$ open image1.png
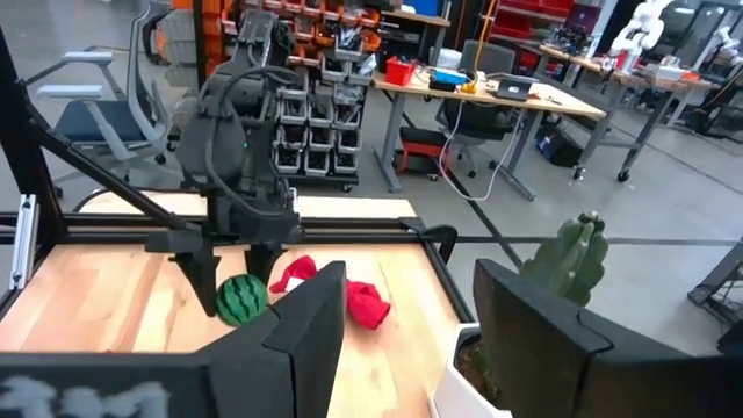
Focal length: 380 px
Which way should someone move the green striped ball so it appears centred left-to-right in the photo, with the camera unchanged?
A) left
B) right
B)
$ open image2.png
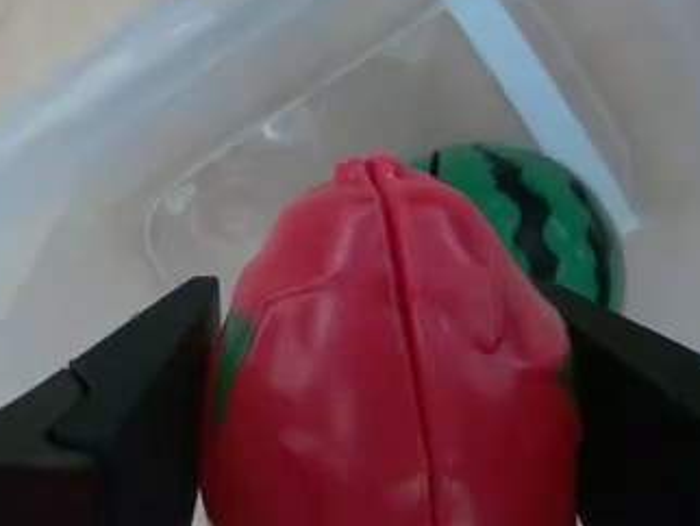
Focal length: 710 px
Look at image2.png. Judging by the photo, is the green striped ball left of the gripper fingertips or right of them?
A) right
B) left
A)
